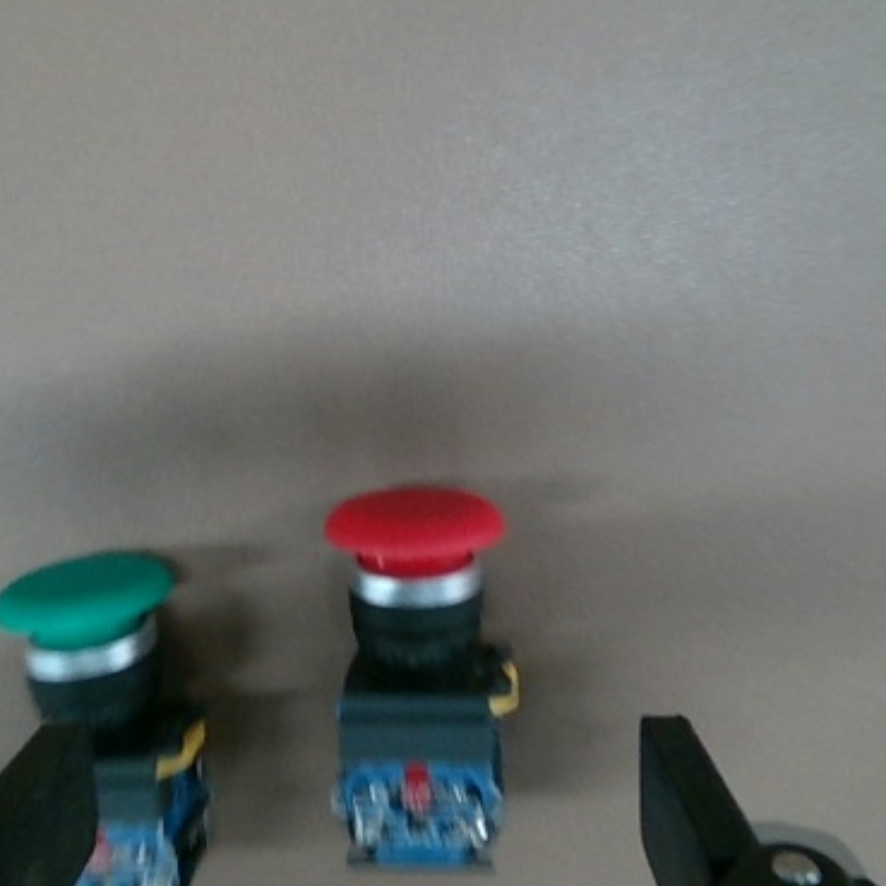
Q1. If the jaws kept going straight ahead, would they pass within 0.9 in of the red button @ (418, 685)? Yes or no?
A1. Yes

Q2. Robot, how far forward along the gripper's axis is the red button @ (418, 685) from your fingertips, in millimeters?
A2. Around 37 mm

